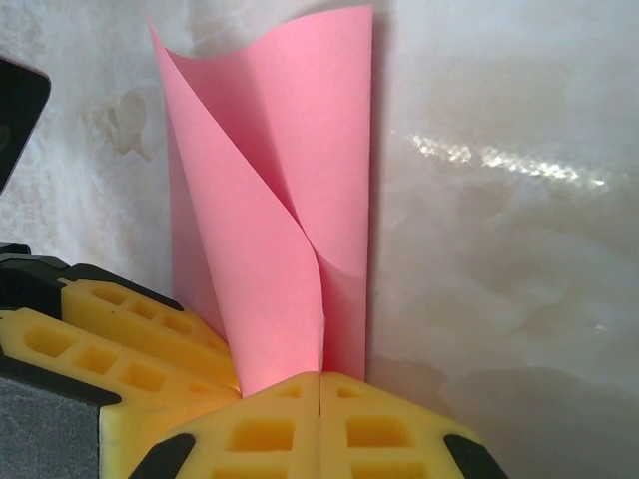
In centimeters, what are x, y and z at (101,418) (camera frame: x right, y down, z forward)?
(-4.5, 3.6, 8.1)

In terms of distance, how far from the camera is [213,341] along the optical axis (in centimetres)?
12.9

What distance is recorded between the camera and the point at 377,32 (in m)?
0.08

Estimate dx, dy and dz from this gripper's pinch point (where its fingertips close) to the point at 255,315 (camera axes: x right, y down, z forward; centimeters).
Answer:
(-1.8, -1.6, 1.1)

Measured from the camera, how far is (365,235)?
0.09m

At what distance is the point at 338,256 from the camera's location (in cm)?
8.9

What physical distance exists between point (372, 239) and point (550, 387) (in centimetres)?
4.4

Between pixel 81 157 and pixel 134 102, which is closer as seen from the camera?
pixel 134 102

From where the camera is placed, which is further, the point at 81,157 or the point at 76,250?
the point at 76,250

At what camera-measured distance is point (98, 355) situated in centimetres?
9.6

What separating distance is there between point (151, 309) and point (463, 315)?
0.323ft

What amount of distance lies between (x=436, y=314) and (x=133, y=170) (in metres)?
0.14

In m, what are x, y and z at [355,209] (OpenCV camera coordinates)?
(0.008, -0.008, 0.086)

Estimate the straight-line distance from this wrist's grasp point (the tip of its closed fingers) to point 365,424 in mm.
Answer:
24

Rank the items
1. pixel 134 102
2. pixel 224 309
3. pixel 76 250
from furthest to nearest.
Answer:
pixel 76 250 → pixel 134 102 → pixel 224 309

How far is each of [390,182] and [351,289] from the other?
2.6 centimetres

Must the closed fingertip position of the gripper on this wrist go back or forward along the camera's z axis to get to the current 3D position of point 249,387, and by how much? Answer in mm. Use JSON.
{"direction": "forward", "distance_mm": 18}

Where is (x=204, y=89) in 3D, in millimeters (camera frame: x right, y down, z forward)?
(-34, -45, 113)

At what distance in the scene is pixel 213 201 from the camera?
106mm

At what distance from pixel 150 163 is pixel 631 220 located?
0.15 meters

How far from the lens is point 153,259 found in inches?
6.53

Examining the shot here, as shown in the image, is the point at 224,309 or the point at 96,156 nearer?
the point at 224,309

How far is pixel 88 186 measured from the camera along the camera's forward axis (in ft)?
0.68

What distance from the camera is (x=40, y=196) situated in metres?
0.28

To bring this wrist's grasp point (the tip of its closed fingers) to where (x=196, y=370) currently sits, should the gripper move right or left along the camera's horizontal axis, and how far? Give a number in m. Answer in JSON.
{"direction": "left", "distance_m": 0.037}

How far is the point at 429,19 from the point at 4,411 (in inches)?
4.42

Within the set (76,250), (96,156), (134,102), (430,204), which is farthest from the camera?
(76,250)
